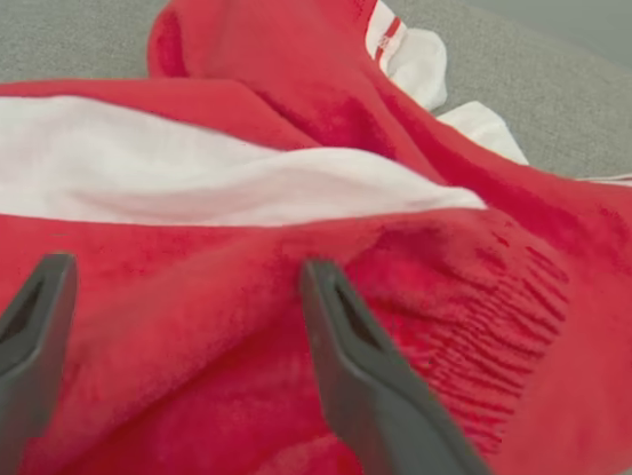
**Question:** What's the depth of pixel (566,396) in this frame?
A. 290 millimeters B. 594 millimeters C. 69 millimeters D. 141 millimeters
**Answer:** D

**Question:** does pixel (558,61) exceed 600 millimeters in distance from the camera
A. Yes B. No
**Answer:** B

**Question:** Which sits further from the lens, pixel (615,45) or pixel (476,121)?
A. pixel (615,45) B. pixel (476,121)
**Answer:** A

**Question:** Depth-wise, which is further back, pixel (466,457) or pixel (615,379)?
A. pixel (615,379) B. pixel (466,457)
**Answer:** A

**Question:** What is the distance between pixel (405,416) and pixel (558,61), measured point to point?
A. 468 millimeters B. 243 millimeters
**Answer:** B

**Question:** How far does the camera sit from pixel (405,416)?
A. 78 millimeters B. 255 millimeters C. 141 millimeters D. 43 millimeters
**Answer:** A

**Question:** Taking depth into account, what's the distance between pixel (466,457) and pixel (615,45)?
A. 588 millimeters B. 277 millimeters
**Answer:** A

